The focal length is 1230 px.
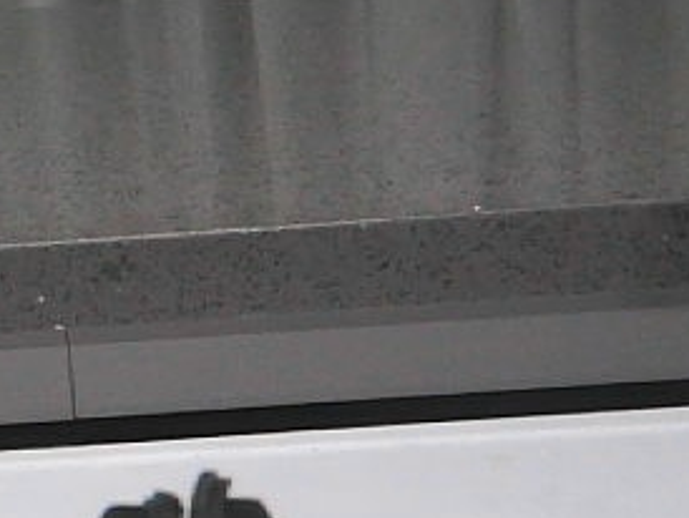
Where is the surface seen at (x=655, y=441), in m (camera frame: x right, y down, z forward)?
(0.126, 0.075, 0.529)

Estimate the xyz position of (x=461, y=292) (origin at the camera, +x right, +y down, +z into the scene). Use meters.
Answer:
(0.048, 0.014, 0.521)

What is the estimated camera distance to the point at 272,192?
54.7 cm

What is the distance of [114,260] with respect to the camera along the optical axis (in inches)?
19.63

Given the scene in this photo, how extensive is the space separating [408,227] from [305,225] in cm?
4.1

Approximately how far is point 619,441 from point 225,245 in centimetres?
18.3

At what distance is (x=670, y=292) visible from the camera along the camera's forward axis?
53.6cm

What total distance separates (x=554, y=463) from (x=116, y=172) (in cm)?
24.2

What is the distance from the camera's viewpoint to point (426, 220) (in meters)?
0.507

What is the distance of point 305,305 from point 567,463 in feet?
0.402

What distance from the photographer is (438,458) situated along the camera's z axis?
1.701 feet

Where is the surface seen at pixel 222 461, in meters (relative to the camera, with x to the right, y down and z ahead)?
(-0.051, 0.086, 0.518)

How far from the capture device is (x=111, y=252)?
0.497 metres

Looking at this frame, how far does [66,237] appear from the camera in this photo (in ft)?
1.637

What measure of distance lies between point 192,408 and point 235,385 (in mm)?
22

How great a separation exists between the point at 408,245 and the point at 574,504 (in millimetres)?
119

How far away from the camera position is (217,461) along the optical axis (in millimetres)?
518

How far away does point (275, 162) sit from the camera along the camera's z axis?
1.951 feet

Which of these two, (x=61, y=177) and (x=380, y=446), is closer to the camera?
(x=380, y=446)
